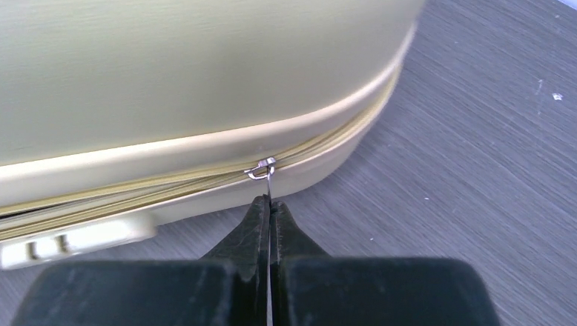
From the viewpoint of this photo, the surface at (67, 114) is 4.4 in away.
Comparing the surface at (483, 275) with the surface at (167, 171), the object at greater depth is the surface at (483, 275).
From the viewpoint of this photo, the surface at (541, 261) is 9.7 in away.
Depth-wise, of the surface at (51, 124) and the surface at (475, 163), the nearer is the surface at (51, 124).
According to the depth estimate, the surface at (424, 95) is 11.7 in from the camera.
